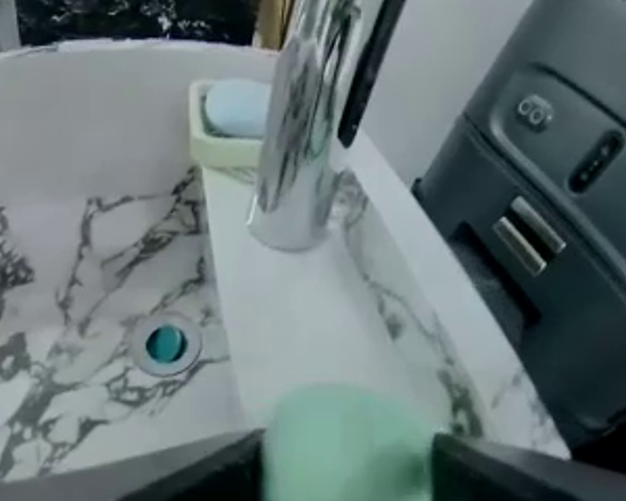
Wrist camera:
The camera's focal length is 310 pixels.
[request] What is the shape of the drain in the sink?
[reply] The drain is round.
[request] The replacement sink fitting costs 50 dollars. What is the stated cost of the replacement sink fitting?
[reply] 50 dollars
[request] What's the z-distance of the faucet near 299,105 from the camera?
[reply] Around 13.0cm.
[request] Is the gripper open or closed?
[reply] The gripper is partly open, with its fingers apart on either side of an object.
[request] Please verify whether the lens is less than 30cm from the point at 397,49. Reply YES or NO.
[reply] NO
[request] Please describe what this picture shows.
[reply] The picture shows a white sink with dark marbled veining, a chrome faucet, a pale dish holding a light blue object, a dark appliance to the right, and a pale green object between the gripper's fingers.
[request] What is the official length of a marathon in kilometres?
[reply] 42.195 kilometres
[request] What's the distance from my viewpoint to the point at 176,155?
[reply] I'd say 34.1cm.
